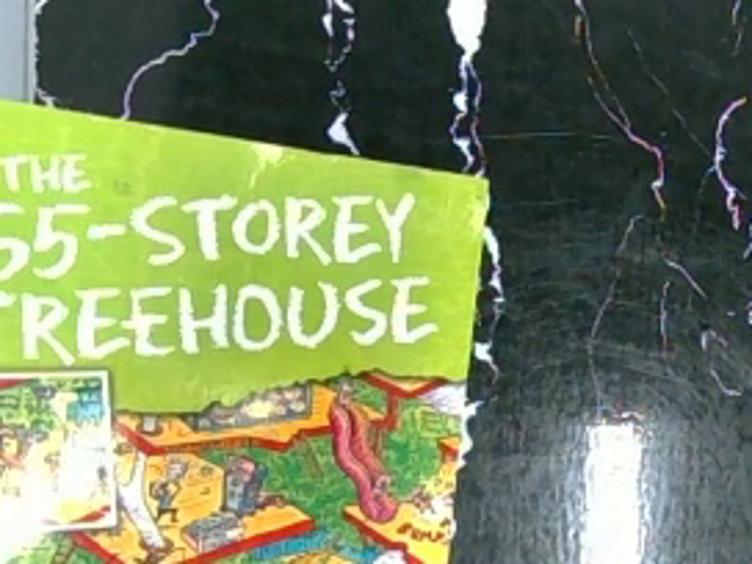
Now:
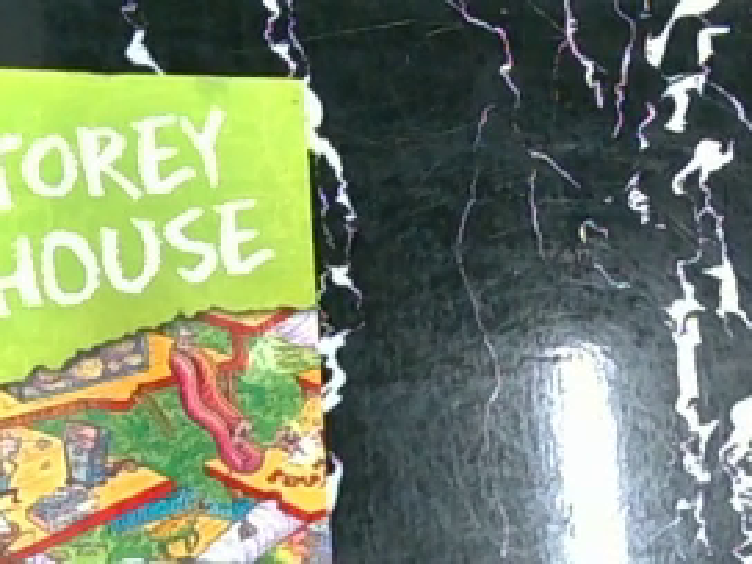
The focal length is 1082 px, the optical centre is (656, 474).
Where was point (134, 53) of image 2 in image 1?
[334, 132]
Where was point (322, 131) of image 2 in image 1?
[487, 220]
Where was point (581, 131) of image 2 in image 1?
[716, 248]
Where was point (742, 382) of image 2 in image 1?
out of view
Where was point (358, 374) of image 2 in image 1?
[483, 443]
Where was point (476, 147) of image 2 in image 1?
[620, 251]
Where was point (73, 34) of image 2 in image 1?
[286, 110]
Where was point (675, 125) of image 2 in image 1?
out of view
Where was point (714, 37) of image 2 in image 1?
out of view
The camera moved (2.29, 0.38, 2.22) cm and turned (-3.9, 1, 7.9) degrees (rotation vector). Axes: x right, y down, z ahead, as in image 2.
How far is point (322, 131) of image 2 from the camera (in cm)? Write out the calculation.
In image 1: (487, 220)
Lens distortion: small
With the camera's turn undone = (487, 220) rotated by (3.9, -1, -7.9) degrees = (425, 168)
Parallax in x = 425 - 322 = 103 px
Pixels from centre = 425 - 656 = -231 px
Depth = (focal length × move right - pixels from centre × move ahead) / parallax = (1082 × 2.29 - (-231) × 2.22) / 103 = (2477.78 - (-512.82)) / 103 = 2990.6 / 103 = 29.0 cm
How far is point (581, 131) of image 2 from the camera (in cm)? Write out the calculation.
In image 1: (716, 248)
Lens distortion: small
With the camera's turn undone = (716, 248) rotated by (3.9, -1, -7.9) degrees = (661, 165)
Parallax in x = 661 - 581 = 80 px
Pixels from centre = 661 - 656 = 5 px
Depth = (focal length × move right - pixels from centre × move ahead) / parallax = (1082 × 2.29 - 5 × 2.22) / 80 = (2477.78 - 11.1) / 80 = 2466.68 / 80 = 30.8 cm
